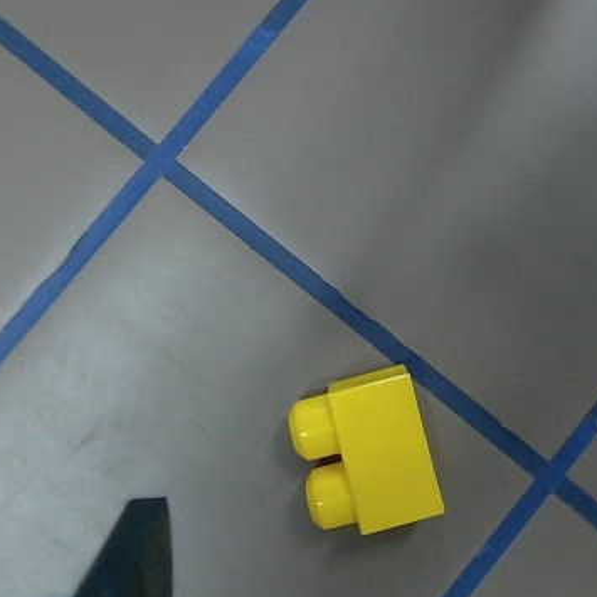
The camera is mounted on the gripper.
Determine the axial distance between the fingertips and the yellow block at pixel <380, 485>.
6.7 inches
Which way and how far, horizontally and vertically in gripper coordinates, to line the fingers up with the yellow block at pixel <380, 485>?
0.1 inches left / 2.9 inches down
